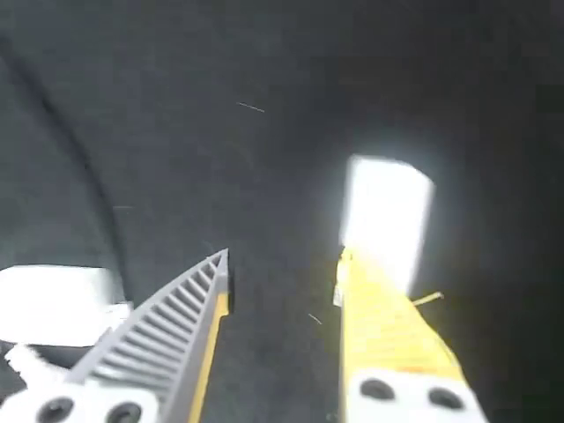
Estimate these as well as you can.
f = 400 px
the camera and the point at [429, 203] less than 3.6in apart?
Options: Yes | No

No

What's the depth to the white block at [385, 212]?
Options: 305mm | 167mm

167mm

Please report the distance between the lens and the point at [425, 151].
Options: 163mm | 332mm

163mm

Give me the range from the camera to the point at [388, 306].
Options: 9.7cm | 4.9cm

9.7cm

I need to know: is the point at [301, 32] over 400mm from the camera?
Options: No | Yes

No

